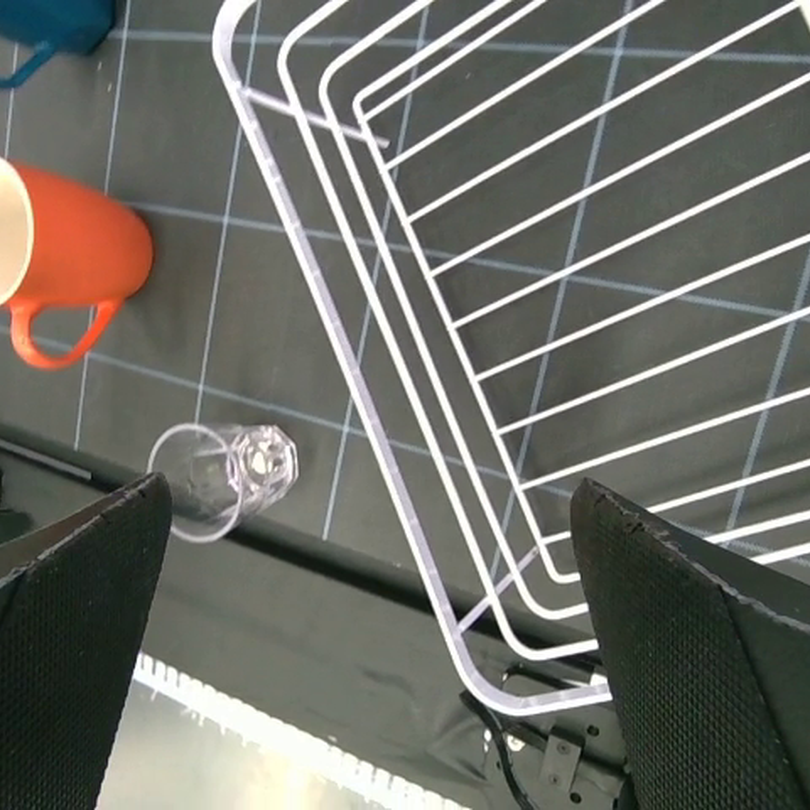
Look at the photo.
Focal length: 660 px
Query: Sorting detections by x ascending, would the orange mug come before or after an object sitting exactly at the image centre?
Result: Before
Query: If objects were handed over in order from the top of the image to the bottom, which of the blue cup or the orange mug would be handed over first?
Result: The blue cup
Query: Going from the bottom of the image toward the top, which do you get to later: the orange mug or the blue cup?
Result: The blue cup
